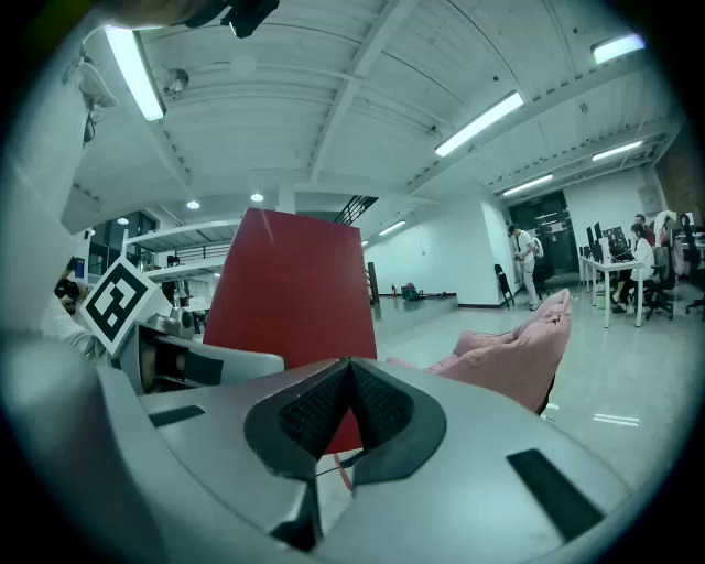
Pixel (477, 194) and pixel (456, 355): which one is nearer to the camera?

pixel (456, 355)

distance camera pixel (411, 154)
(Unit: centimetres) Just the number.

221

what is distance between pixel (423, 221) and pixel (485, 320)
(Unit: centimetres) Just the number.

296

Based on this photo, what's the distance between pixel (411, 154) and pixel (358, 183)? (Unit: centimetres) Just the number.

100

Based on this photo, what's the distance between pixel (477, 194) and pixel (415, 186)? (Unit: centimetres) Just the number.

146

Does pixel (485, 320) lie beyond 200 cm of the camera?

Yes

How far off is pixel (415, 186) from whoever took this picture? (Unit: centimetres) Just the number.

292

